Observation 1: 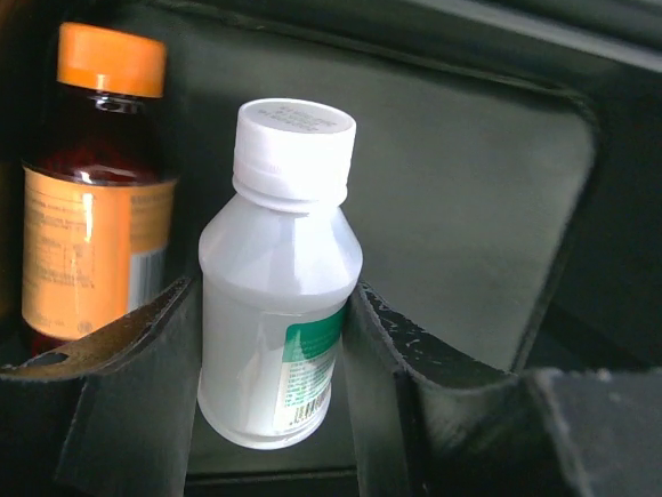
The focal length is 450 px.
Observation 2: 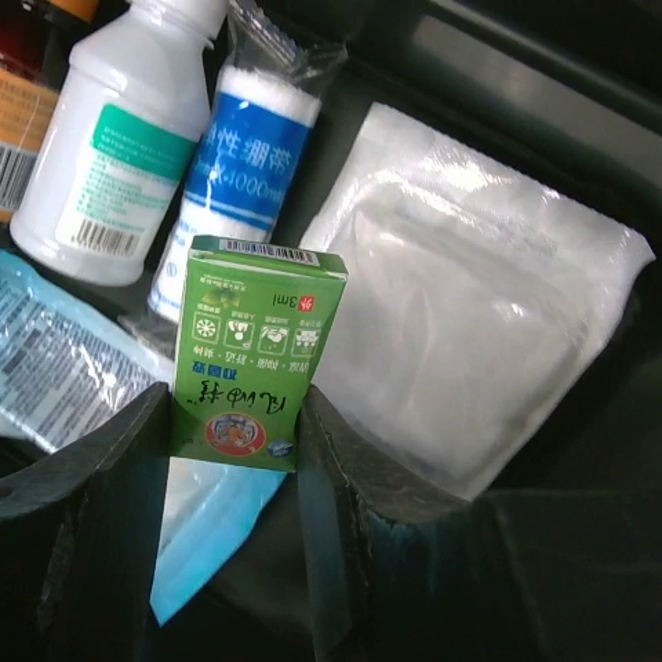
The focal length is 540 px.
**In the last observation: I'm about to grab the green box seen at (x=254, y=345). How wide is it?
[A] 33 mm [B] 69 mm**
A

